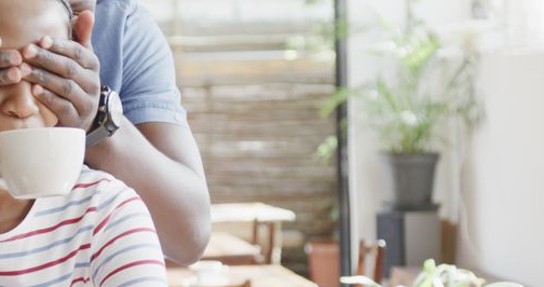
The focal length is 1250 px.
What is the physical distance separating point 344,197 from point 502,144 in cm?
95

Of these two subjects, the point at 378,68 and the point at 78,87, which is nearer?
the point at 78,87

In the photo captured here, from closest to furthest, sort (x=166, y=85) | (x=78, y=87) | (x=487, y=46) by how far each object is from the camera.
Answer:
(x=78, y=87)
(x=166, y=85)
(x=487, y=46)

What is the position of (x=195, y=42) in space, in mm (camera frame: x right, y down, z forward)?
(-522, -693, 8585)

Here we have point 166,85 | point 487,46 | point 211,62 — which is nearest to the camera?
point 166,85

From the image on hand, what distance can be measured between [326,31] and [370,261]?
177 cm

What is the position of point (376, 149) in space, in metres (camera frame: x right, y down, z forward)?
(0.50, 0.03, 6.14)

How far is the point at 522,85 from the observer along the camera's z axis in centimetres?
527

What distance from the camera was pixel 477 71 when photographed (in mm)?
5734

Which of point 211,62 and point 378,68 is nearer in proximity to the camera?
point 378,68

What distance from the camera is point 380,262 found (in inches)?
174

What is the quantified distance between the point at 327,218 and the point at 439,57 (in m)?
2.96

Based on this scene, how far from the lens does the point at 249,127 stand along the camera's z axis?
8772mm

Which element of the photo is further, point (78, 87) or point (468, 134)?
point (468, 134)

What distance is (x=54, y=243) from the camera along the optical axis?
110cm

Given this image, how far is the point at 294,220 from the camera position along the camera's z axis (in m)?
8.79

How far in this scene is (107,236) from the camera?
3.57 ft

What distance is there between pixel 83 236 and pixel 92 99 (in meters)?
0.12

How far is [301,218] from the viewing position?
8.75 m

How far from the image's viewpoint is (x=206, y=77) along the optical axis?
8643 mm

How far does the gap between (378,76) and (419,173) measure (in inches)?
21.7

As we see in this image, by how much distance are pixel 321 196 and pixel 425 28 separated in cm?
302

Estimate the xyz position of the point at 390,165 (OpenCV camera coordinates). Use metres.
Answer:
(0.54, 0.10, 5.83)
